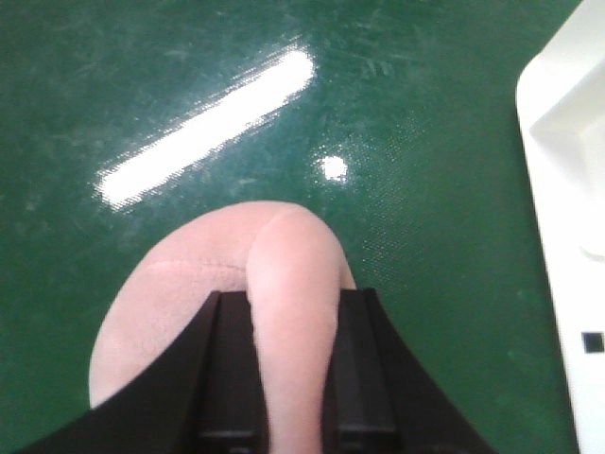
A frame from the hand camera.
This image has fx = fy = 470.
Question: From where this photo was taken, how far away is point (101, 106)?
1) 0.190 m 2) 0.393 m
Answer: 1)

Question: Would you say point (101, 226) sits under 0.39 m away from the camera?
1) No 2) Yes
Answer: 2)

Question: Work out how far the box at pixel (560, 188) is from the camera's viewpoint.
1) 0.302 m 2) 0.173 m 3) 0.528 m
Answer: 2)

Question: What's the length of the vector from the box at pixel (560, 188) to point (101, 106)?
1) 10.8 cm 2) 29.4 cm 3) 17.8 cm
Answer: 3)

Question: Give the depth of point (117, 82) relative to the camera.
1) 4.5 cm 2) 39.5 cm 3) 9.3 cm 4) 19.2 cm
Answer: 4)

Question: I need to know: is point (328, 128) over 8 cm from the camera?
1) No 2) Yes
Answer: 2)

